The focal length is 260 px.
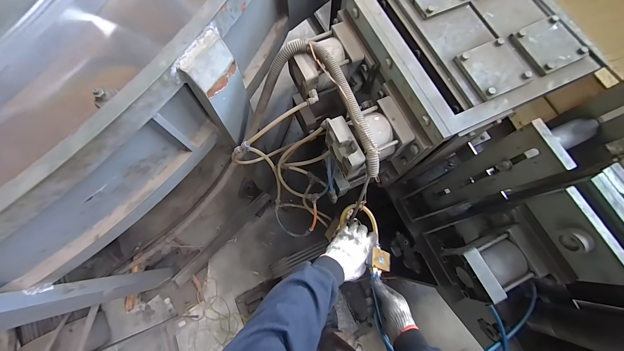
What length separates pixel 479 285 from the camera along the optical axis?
63.6 centimetres

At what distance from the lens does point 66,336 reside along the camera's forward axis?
112.9 cm

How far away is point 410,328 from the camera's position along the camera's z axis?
53.3cm

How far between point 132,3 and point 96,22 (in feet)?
0.562

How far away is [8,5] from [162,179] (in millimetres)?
1111

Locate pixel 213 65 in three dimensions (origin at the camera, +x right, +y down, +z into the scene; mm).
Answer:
(-251, -278, 665)

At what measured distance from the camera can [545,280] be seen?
0.634 metres

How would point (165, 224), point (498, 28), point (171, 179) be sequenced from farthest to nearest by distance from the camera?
point (165, 224)
point (171, 179)
point (498, 28)

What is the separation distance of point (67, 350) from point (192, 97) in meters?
1.265

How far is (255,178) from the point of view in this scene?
4.974 ft

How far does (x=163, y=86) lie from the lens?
2.010 feet

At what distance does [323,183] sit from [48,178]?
2.254ft

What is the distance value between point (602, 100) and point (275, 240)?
4.801ft

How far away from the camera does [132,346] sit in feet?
4.458

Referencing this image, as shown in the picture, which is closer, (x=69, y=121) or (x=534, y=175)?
(x=534, y=175)

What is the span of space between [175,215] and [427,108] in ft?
5.384

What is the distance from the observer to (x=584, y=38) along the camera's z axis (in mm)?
615

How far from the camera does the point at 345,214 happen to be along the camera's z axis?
0.755m

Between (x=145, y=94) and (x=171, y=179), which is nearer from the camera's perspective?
(x=145, y=94)

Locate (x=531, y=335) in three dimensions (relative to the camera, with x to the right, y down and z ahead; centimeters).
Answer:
(66.8, 48.8, 80.0)

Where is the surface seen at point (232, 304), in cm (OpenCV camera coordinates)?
(-45.9, 74.2, 150.6)

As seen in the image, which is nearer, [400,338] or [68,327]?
[400,338]

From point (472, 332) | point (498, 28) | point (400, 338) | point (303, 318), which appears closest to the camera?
point (303, 318)
